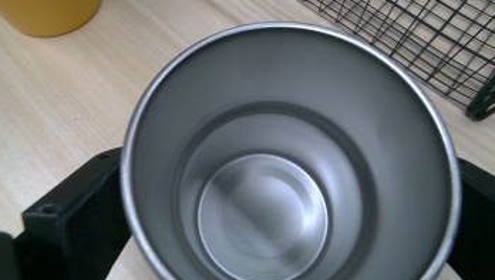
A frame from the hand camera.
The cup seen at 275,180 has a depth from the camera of 12.6 cm.
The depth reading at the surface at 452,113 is 17.6 cm.
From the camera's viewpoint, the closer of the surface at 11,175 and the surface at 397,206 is the surface at 397,206.
